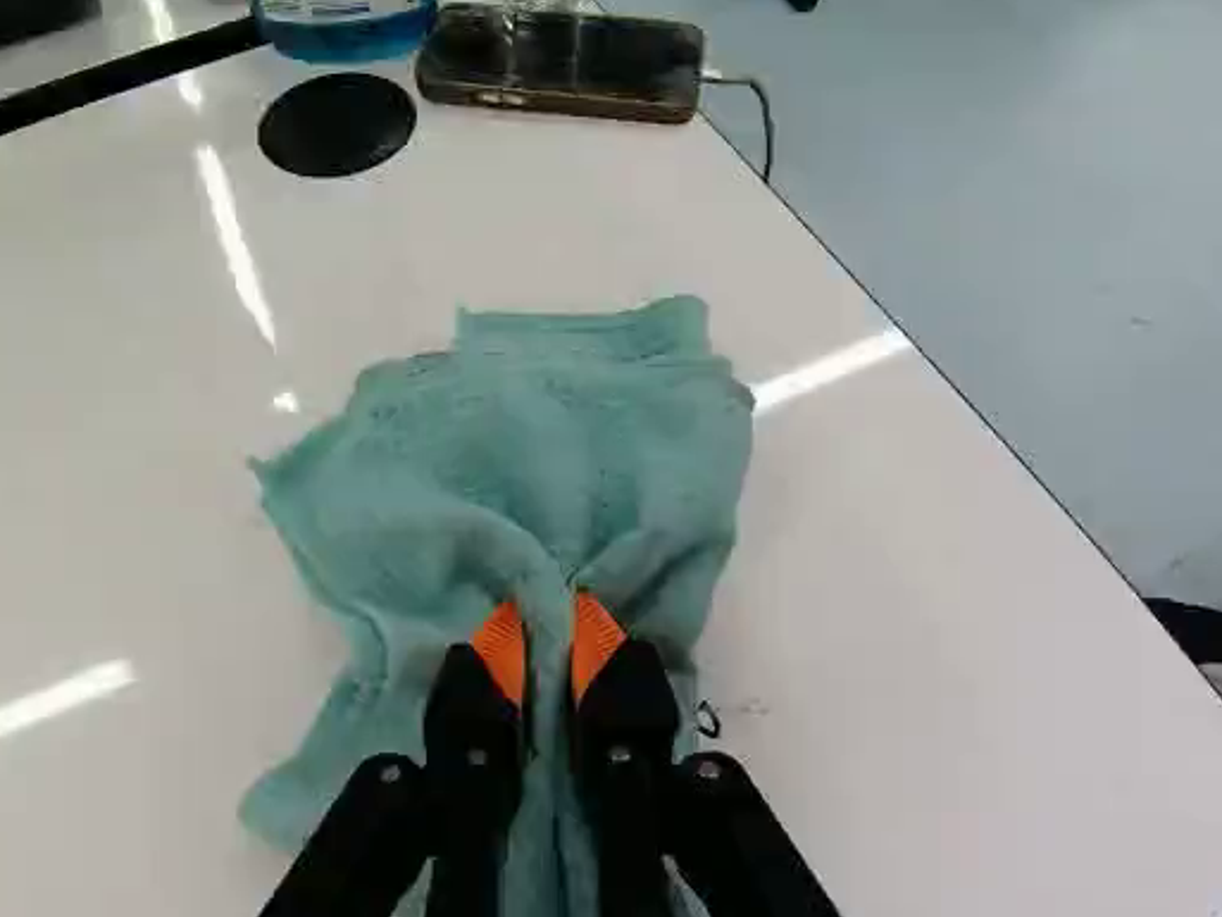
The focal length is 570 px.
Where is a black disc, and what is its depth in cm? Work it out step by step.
Location: (334, 125)
Endpoints: (261, 134), (415, 115)
Size in the image = sqrt((415 - 261)^2 + (134 - 115)^2) = 155 px
True size ≈ 8.8 cm
Distance from the camera = focal length * true size / size in the image = 570 * 8.8 / 155 = 32.4 cm
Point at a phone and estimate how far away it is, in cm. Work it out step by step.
Location: (487, 55)
Endpoints: (423, 50), (698, 74)
Size in the image = sqrt((698 - 423)^2 + (74 - 50)^2) = 276 px
True size ≈ 16.1 cm
Distance from the camera = focal length * true size / size in the image = 570 * 16.1 / 276 = 33.2 cm
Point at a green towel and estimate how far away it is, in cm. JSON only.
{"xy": [556, 453], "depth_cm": 17.1}
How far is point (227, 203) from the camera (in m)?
0.303
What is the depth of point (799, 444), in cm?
24.5
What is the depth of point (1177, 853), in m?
0.183
